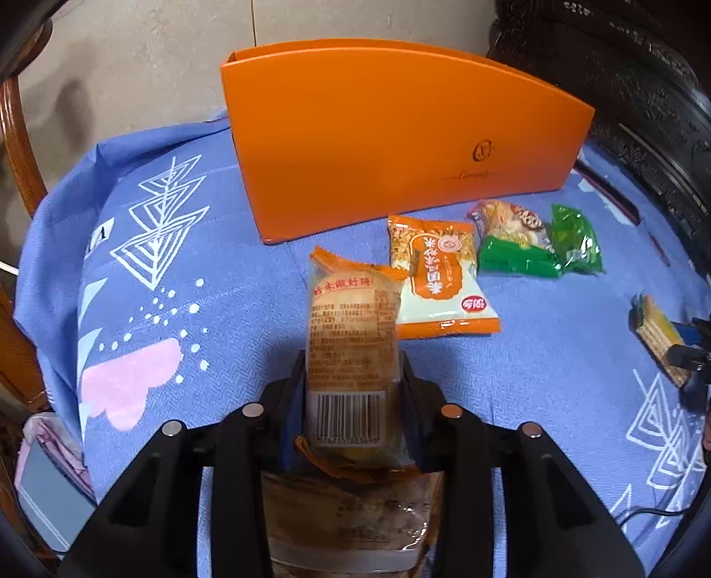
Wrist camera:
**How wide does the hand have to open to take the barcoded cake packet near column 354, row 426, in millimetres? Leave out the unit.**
37

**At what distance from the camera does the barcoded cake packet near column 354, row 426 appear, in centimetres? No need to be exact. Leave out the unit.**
9

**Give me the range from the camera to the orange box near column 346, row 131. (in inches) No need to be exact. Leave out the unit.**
5

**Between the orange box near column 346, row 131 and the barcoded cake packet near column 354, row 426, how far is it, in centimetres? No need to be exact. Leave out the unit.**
14

